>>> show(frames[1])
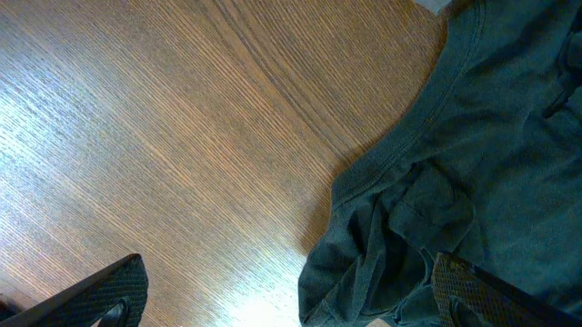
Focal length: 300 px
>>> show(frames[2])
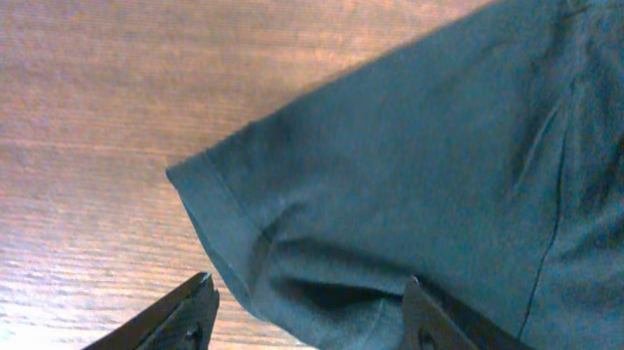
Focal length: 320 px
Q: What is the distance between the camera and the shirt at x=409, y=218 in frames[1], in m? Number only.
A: 0.247
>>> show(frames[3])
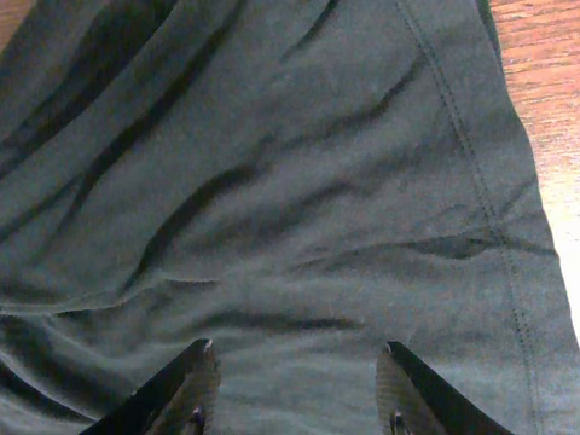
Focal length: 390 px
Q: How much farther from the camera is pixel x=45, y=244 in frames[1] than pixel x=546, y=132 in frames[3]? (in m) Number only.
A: 0.106
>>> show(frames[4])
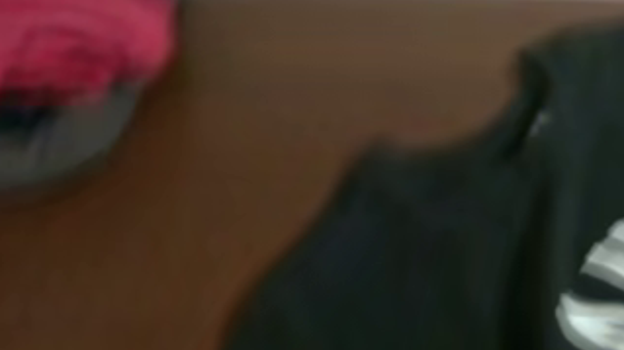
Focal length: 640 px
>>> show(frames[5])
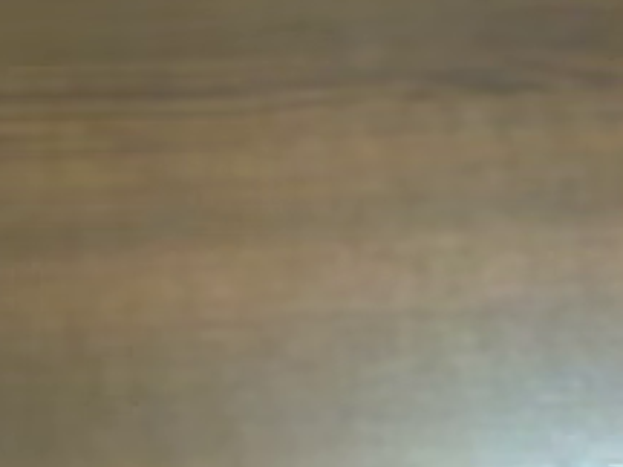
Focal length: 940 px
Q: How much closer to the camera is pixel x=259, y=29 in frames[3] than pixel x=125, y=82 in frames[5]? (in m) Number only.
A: 0.276
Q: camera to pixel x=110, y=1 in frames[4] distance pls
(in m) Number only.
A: 0.415
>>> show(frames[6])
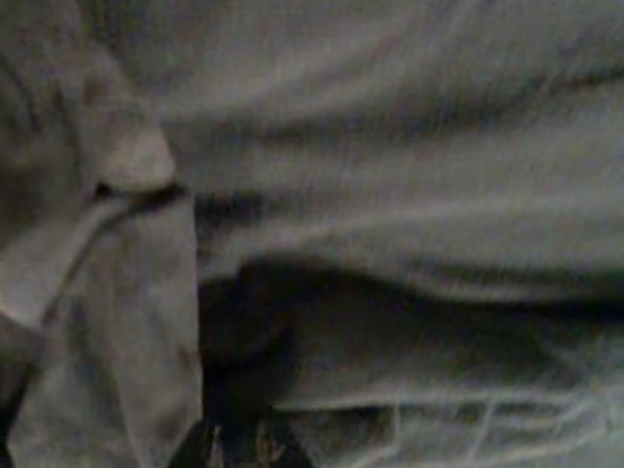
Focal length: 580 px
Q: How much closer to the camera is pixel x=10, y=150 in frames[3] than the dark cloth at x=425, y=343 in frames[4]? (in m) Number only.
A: 0.088
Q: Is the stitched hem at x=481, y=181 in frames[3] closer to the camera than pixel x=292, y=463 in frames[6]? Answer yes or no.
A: No
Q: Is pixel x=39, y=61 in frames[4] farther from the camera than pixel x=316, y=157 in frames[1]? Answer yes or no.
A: Yes
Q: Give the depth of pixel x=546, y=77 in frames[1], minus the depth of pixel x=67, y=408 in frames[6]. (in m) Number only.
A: 0.079
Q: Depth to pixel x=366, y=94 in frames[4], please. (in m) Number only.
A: 0.461
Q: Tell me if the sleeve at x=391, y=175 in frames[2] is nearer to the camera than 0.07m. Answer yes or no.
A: No
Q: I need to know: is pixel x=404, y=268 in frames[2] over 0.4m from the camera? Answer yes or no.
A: No
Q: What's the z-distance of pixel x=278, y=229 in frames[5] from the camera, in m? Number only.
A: 0.449
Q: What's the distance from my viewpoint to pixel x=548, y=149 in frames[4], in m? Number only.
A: 0.406
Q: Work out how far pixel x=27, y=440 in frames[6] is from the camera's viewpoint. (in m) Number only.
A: 0.146
